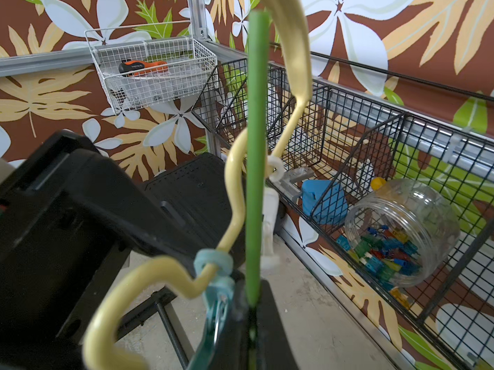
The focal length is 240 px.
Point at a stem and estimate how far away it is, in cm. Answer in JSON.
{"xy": [255, 168], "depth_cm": 6.3}
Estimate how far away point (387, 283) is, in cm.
23.7
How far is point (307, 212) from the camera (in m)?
0.31
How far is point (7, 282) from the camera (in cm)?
7.8
